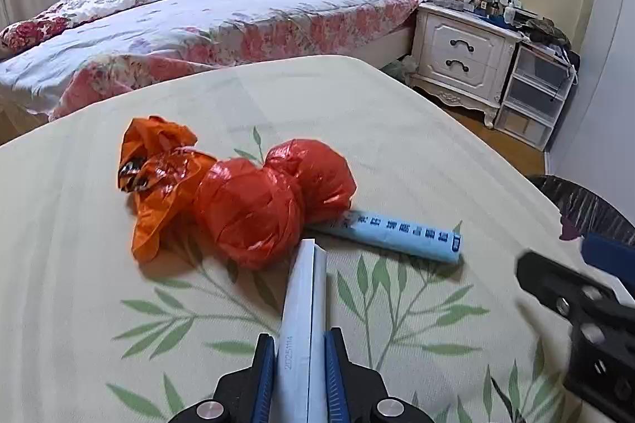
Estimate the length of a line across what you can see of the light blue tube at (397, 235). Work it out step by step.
Physical size: about 6.2 cm
Edges: (333, 221), (460, 250)
Apparent size = sqrt((460 - 333)^2 + (250 - 221)^2) = 130 px
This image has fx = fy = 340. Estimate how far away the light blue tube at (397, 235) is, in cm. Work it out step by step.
Depth = focal length * physical size / apparent size = 340 * 6.2 / 130 = 16.2 cm
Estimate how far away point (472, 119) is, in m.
1.581
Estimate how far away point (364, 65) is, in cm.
32.9
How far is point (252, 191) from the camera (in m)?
0.125
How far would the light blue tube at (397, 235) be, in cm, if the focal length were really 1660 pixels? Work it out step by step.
Depth = focal length * physical size / apparent size = 1660 * 6.2 / 130 = 79.2 cm
